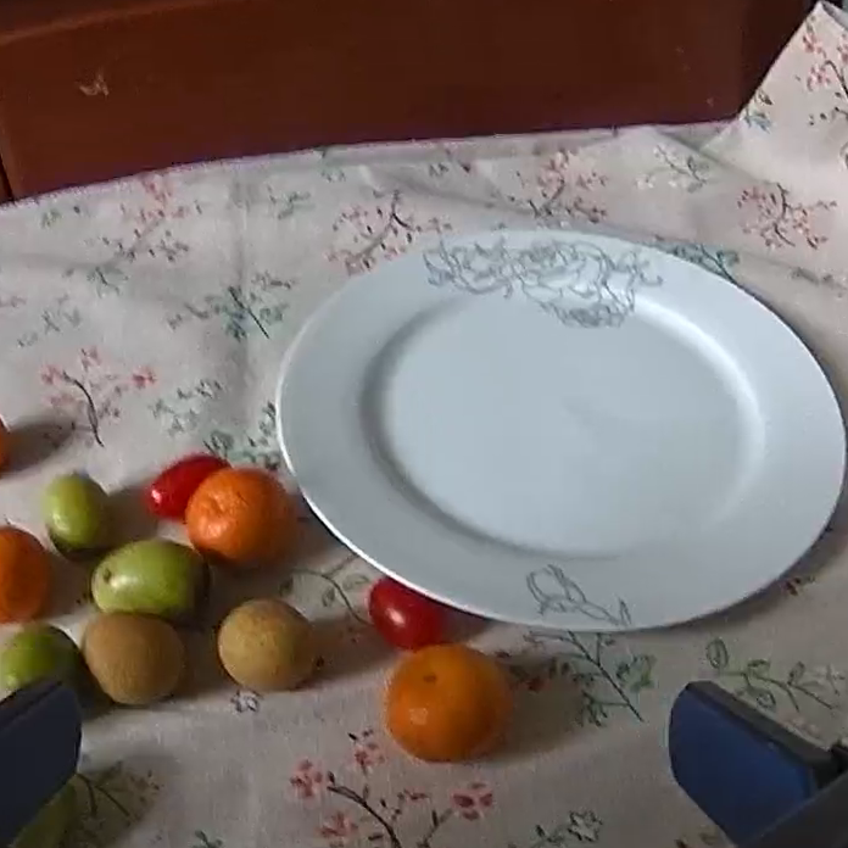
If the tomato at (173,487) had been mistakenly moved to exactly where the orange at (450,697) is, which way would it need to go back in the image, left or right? Left
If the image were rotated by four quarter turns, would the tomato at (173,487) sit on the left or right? Left
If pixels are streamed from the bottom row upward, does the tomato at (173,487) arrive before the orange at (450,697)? No
